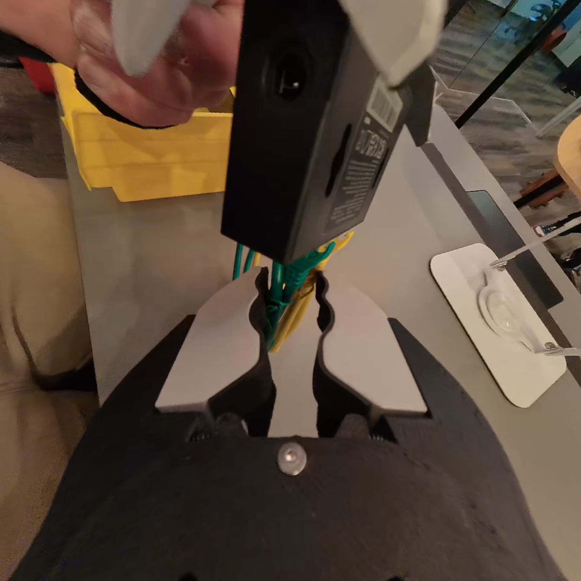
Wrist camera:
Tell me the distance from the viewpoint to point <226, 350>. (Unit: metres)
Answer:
Somewhere near 0.078 m.
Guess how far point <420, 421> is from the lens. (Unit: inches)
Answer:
2.4 in from the camera.
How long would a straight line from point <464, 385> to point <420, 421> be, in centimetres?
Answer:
Estimated: 31.2 cm.
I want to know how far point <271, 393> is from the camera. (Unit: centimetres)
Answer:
The depth is 22.6 cm.
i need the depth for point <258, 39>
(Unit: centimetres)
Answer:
Roughly 4.7 cm.
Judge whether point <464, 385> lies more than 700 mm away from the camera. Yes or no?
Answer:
no
